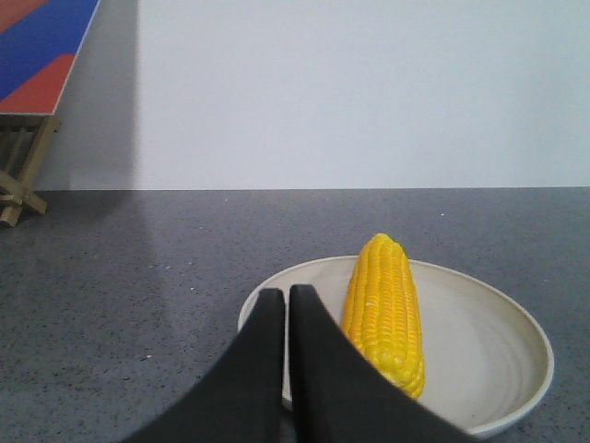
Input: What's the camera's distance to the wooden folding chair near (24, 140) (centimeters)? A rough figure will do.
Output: 62
